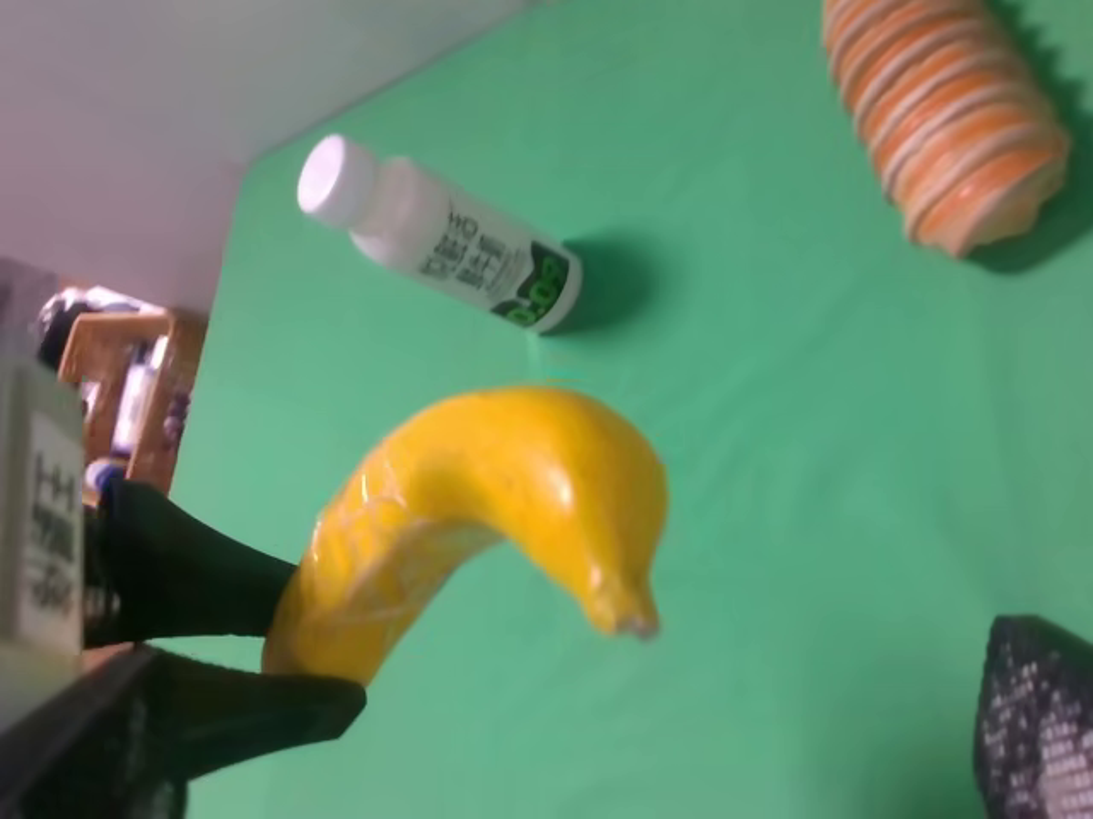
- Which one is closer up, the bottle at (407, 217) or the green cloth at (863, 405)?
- The green cloth is nearer.
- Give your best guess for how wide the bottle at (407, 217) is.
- About 4.8 cm.
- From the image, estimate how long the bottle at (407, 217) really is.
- Around 15.1 cm, longest side.
